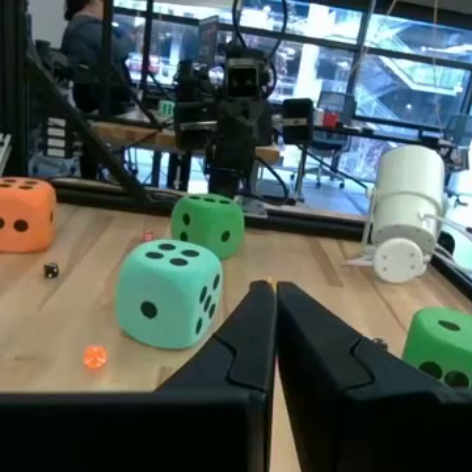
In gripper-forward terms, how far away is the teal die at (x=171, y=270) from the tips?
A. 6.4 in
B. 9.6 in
B. 9.6 in
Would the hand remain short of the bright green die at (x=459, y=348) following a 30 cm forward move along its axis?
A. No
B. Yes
A. No
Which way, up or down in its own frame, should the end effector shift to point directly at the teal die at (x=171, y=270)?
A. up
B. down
B. down
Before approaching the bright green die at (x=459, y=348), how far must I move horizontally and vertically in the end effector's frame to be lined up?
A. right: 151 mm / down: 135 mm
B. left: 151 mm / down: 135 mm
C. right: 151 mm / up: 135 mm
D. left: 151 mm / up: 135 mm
A. right: 151 mm / down: 135 mm
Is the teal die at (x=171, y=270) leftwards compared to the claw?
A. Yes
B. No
A. Yes
